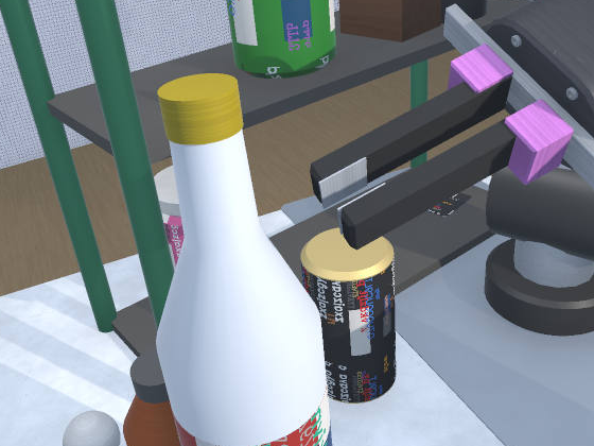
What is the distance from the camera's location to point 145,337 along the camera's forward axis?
576 millimetres

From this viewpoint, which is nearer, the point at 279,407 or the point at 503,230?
the point at 279,407

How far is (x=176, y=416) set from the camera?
0.304 m

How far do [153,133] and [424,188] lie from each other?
0.215 m

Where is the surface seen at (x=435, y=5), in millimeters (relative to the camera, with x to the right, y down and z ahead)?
(116, -181, 553)

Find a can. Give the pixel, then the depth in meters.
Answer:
[353, 313], 0.456 meters

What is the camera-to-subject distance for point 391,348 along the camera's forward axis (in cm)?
49.3

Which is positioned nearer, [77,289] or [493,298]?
[493,298]

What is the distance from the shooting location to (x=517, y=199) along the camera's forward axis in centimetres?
52.0

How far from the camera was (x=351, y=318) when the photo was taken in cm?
45.8

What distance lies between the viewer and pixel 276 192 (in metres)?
2.680

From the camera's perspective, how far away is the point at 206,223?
0.844 feet

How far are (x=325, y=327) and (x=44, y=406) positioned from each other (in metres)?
0.244

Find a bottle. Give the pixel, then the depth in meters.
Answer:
(234, 305), 0.266 meters

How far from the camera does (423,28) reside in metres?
0.551

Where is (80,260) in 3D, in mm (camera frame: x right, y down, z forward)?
(-186, 32, 563)

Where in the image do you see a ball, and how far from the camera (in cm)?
(91, 440), 45.2 cm

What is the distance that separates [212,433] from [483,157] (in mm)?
163

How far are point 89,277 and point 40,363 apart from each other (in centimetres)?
8.8

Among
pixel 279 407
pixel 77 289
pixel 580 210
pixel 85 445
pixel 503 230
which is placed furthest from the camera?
pixel 77 289
